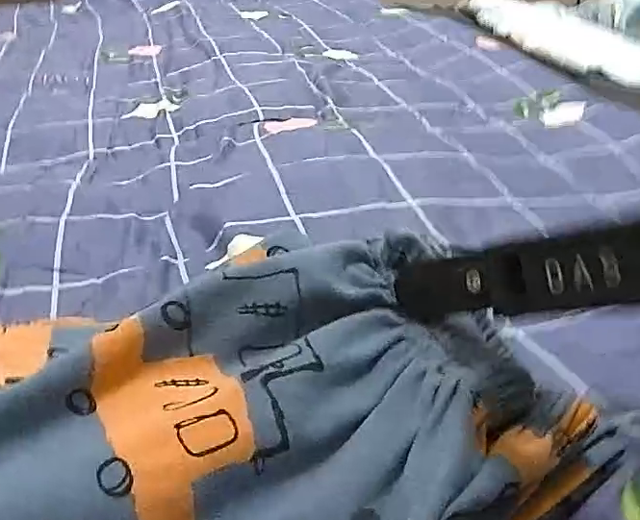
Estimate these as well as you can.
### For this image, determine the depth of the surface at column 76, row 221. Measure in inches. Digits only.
15.7

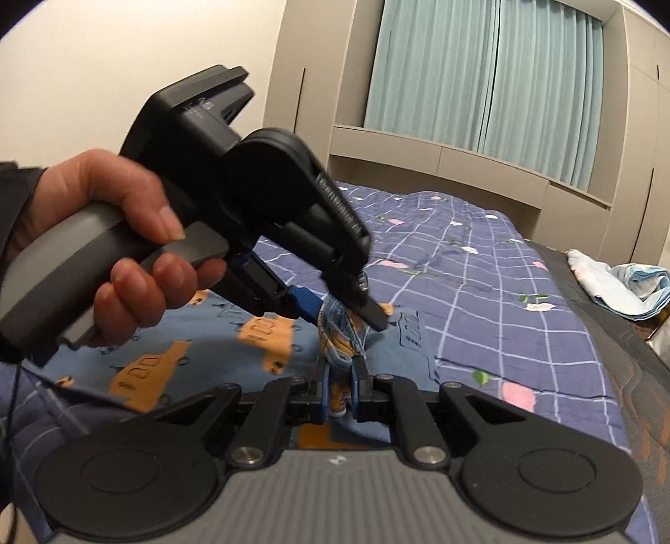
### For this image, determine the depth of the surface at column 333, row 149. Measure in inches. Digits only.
75.0

